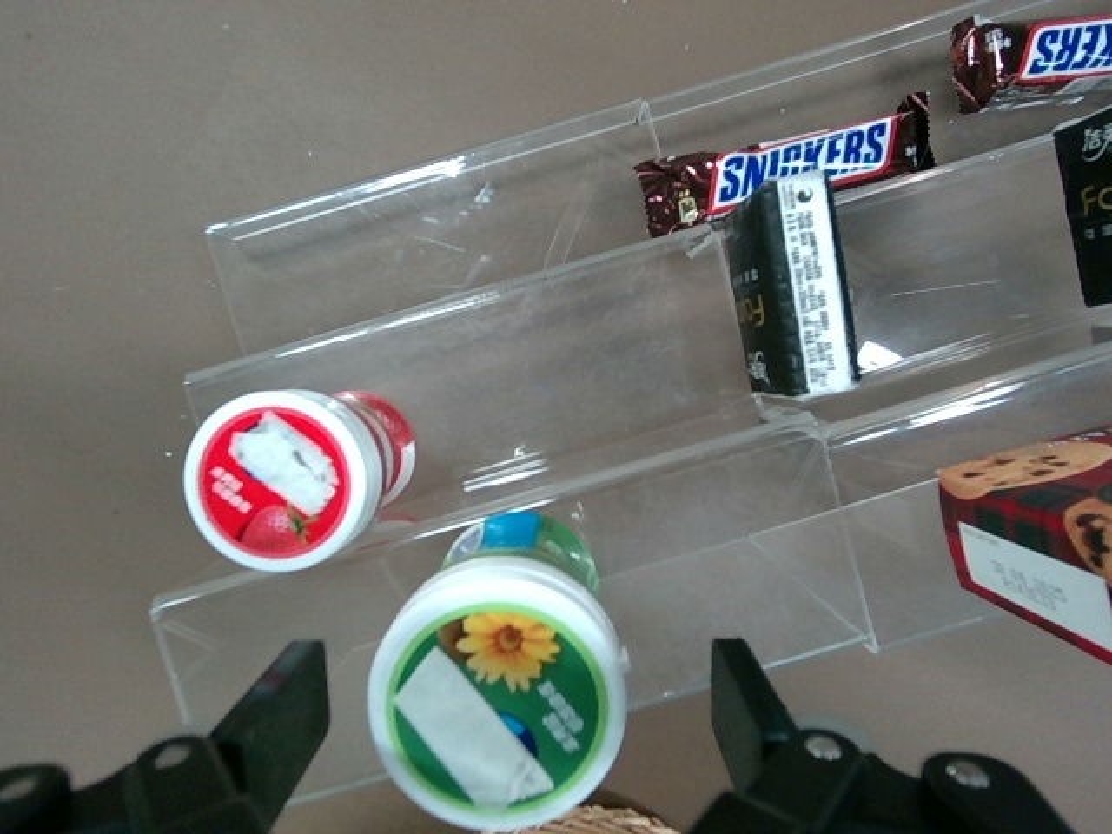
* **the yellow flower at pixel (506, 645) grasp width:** 18mm
